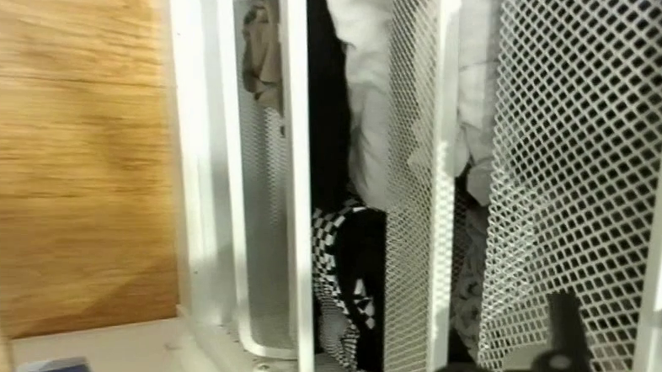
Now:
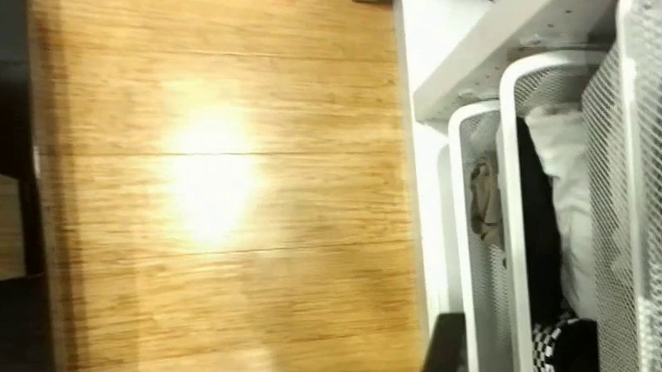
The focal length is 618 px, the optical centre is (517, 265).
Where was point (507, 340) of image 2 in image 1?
[281, 220]
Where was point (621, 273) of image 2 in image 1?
[418, 170]
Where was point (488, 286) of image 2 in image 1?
[262, 155]
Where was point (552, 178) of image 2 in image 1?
[346, 45]
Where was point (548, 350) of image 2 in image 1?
[329, 238]
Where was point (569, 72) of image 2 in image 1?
out of view
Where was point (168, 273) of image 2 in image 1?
out of view
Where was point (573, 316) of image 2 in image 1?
[360, 204]
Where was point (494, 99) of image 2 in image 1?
out of view
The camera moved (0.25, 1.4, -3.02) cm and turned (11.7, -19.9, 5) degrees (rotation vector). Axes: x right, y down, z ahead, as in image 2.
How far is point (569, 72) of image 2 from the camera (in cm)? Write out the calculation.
Match in image 1: out of view, so can't triangulate
Depth ≈ 50.8 cm
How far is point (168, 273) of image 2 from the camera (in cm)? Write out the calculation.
Match in image 1: out of view, so can't triangulate
Depth ≈ 77.1 cm
